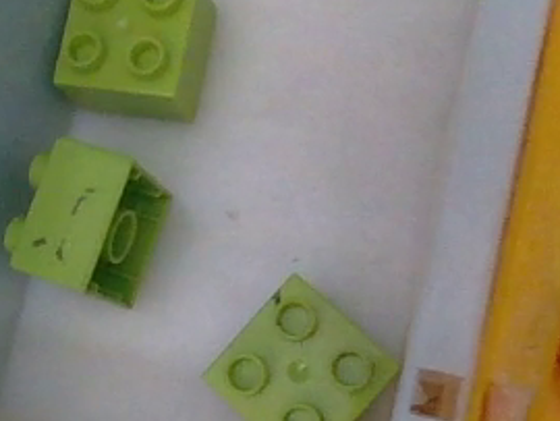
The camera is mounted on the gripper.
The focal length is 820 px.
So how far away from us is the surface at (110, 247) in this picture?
19.0 cm.

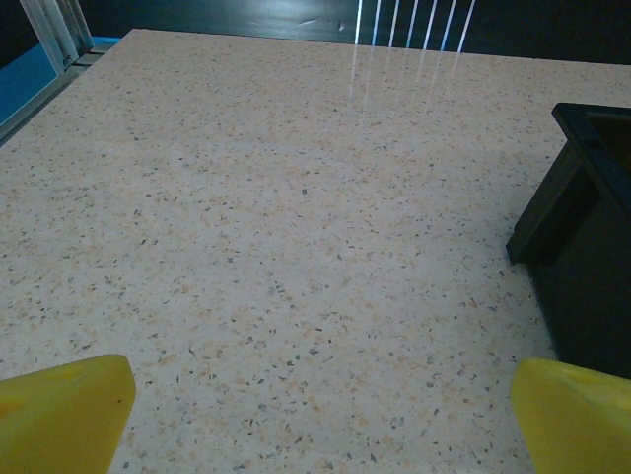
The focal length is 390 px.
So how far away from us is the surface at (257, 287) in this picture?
20.0 cm.

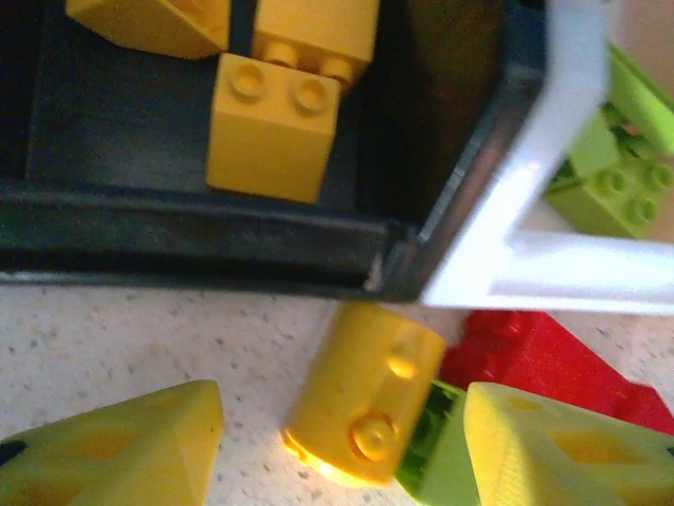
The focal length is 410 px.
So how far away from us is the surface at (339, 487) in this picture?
13.2 cm.

